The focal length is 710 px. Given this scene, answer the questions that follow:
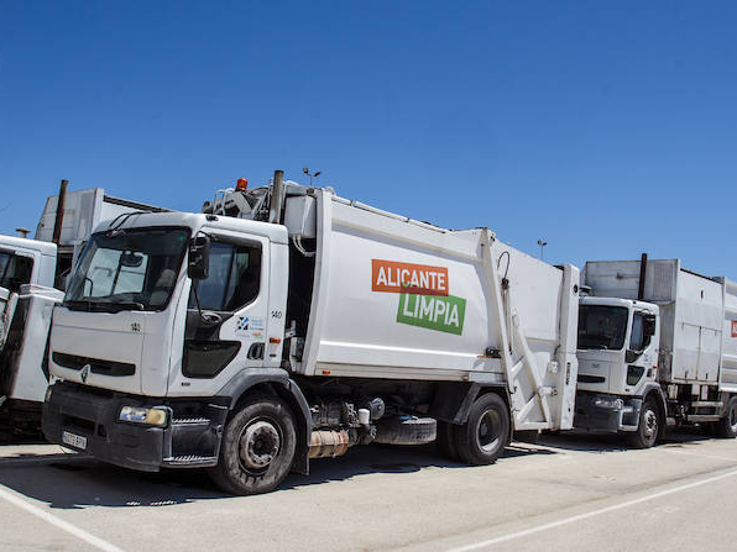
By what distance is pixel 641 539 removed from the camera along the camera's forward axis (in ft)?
20.1

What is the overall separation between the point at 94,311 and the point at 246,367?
5.03ft

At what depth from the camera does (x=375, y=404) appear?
8.46m

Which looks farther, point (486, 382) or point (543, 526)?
point (486, 382)

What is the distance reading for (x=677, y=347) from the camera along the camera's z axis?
13920 millimetres

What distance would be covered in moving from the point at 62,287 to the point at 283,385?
534 cm

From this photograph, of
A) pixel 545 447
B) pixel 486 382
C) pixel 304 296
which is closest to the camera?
pixel 304 296

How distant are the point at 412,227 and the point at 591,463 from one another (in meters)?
4.92

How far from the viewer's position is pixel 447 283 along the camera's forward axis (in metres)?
9.28

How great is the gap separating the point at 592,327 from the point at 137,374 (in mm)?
9155

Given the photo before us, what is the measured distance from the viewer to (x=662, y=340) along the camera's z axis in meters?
13.9

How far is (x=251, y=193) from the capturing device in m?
8.13

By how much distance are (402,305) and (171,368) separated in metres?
3.13

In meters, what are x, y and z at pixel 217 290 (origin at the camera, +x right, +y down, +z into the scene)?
(-1.44, 0.14, 6.82)

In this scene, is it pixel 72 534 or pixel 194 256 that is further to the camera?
pixel 194 256

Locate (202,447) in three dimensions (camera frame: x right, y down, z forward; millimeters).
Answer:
(-1511, 1565, 6511)

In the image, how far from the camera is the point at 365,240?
26.9ft

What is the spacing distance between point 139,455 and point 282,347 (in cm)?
179

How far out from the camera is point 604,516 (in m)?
6.94

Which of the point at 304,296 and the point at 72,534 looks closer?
the point at 72,534

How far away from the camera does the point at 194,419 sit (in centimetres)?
654

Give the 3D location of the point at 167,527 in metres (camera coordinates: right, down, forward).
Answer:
(-1.59, 2.00, 5.67)

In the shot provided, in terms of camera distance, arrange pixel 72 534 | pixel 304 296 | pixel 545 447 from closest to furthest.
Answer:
pixel 72 534 < pixel 304 296 < pixel 545 447
